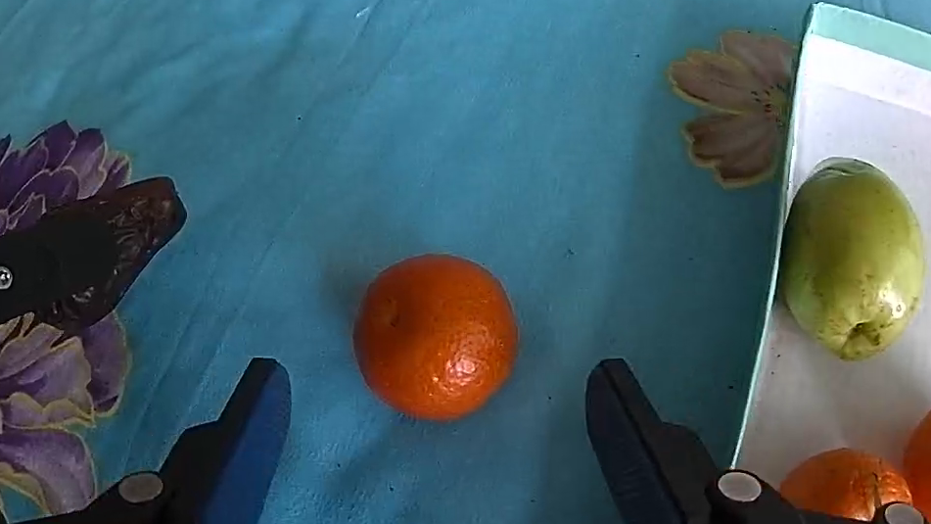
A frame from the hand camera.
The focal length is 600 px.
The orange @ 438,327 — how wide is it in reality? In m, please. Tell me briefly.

Best guess: 0.037 m.

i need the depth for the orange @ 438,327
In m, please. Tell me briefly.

0.126 m from the camera.

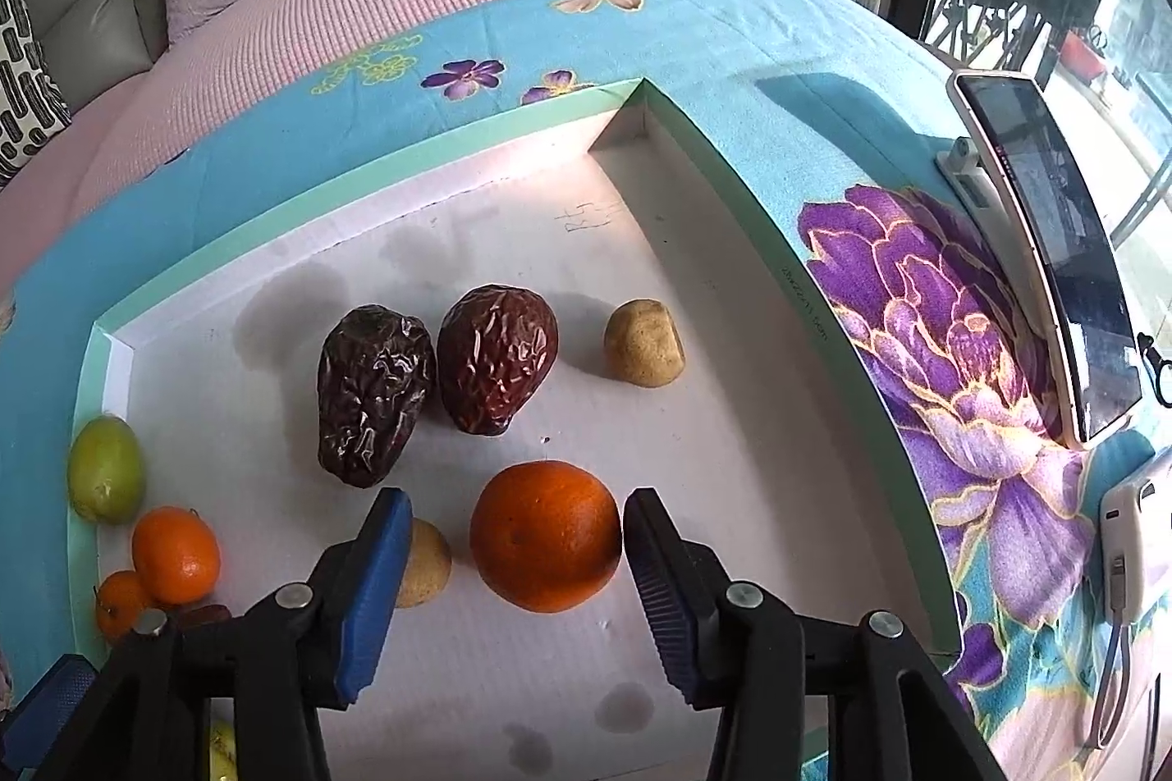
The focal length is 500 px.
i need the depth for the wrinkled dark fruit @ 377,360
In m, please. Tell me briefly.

0.141 m from the camera.

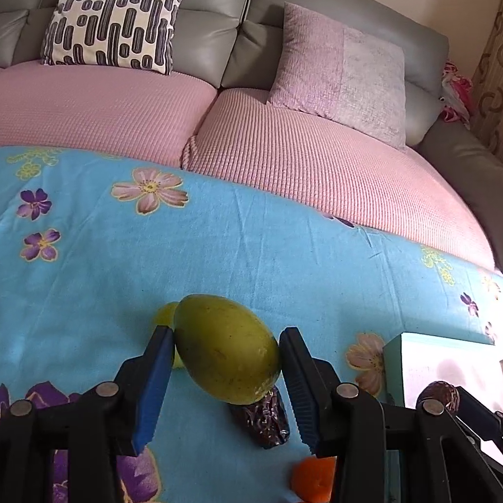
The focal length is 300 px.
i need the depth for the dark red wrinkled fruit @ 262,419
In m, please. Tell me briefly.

0.177 m from the camera.

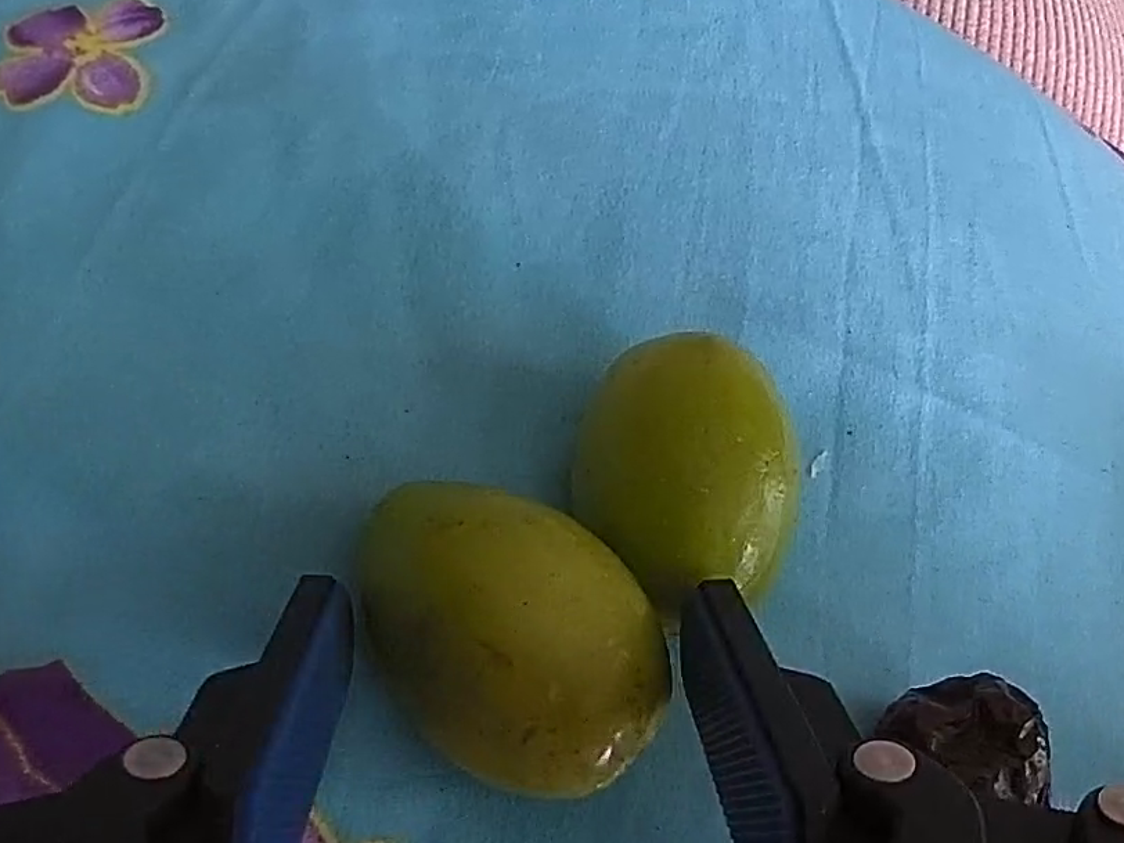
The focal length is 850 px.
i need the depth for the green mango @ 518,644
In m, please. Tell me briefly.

0.104 m from the camera.

